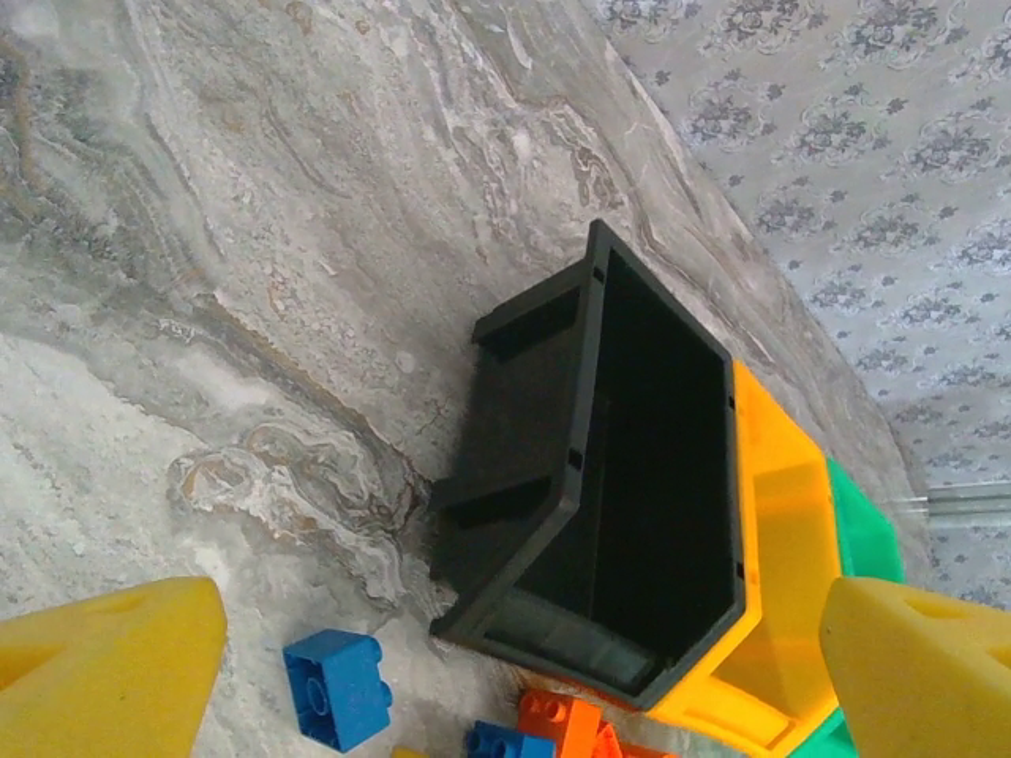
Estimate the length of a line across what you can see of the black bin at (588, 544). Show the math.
Physical span ≈ 18.5 cm
Edges: (587, 236), (587, 686)
Span in pixels = 686 − 236 = 450 px
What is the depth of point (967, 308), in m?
0.589
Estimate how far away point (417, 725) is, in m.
0.252
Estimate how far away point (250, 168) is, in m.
0.252
